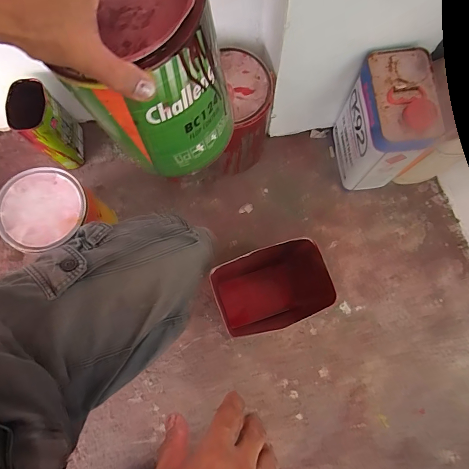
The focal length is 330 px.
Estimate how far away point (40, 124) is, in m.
0.658
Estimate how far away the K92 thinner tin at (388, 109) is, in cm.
64.1
